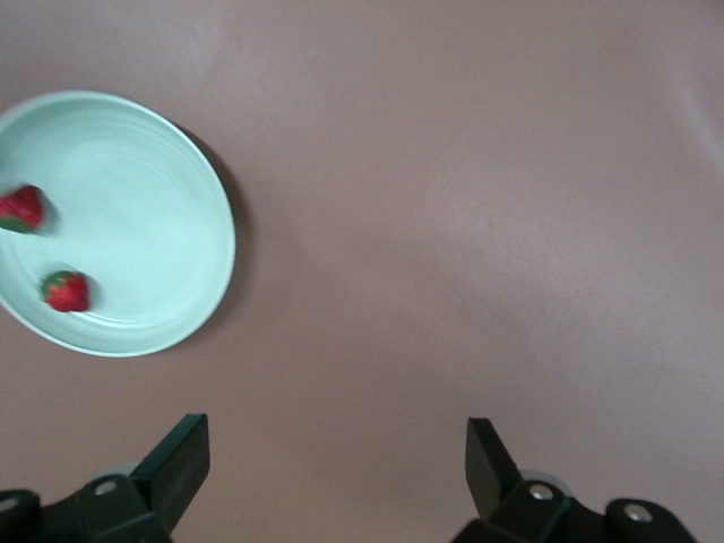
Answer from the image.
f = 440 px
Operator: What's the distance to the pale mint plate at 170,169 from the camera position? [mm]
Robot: 336 millimetres
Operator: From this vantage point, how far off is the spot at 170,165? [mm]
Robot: 335 millimetres
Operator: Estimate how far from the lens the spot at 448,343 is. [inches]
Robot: 15.2 inches
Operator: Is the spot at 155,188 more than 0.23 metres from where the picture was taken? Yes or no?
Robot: yes
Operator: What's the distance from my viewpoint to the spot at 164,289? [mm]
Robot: 357 millimetres
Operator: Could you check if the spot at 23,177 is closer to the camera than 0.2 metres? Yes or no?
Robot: no
